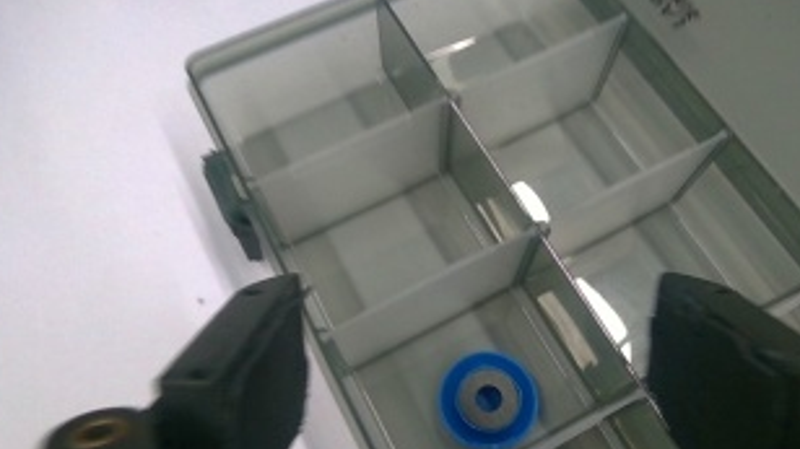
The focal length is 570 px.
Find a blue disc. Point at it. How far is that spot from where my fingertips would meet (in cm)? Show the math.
Where the fingertips would meet: pixel (472, 308), depth ≈ 11.2 cm
Blue disc: pixel (492, 437), depth ≈ 16.4 cm
Forward = object depth − fingertip depth = 16.4 − 11.2 = 5.2 cm
Right of the fingertips ≈ 1.0 cm
Down from the fingertips ≈ 4.1 cm
Distance = √(forward² + right² + down²) = √(5.2² + 1.0² + 4.1²) = 6.7 cm
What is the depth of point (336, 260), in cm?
19.0
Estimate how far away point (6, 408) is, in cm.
17.3
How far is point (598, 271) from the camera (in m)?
0.189
